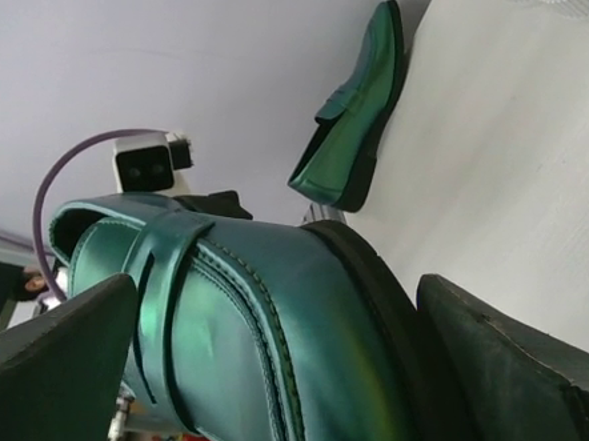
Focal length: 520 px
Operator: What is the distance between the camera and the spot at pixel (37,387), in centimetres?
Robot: The range from the camera to the spot at pixel (37,387) is 8.8 centimetres.
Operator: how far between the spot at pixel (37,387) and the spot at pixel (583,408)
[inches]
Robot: As the crow flies, the spot at pixel (37,387) to the spot at pixel (583,408) is 3.3 inches.
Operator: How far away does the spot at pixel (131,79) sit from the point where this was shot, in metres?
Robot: The spot at pixel (131,79) is at a depth of 0.774 metres.
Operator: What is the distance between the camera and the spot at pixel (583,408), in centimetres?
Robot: The camera sees the spot at pixel (583,408) at a depth of 6.8 centimetres.
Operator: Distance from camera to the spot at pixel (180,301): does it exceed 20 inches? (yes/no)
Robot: no
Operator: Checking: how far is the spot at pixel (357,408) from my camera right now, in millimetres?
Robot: From the lens, the spot at pixel (357,408) is about 126 millimetres away.
